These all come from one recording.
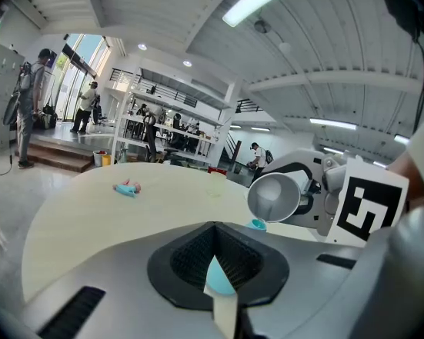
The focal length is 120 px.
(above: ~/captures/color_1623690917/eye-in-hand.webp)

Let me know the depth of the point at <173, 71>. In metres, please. 5.72 m.
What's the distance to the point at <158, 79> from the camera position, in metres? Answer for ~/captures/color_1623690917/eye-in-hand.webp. 1.70 m.
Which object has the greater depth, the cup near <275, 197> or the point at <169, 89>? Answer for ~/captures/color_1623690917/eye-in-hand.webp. The point at <169, 89>.
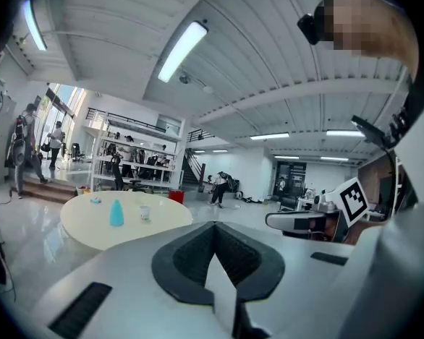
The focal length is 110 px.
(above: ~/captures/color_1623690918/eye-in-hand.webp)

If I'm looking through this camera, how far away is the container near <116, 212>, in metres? 0.46 m.
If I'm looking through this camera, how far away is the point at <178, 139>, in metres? 2.82 m.
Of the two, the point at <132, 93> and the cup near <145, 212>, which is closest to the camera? The cup near <145, 212>.
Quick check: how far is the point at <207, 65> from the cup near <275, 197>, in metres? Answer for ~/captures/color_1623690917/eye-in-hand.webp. 3.11 m.
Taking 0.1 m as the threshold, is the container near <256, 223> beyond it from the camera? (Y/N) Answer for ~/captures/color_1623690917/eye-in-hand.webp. Y.
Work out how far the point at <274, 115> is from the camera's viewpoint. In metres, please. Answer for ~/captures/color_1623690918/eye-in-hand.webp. 2.46 m.
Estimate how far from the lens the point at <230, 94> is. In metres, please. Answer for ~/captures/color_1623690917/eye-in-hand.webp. 2.56 m.
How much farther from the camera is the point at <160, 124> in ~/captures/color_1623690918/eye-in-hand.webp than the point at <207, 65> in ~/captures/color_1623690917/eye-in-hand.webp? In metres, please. 5.98 m.
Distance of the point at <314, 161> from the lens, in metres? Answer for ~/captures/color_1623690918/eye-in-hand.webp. 4.31 m.
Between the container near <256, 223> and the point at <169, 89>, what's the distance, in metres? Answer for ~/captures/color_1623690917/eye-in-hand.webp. 2.83 m.
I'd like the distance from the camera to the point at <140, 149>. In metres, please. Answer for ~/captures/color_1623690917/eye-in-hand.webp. 2.45 m.
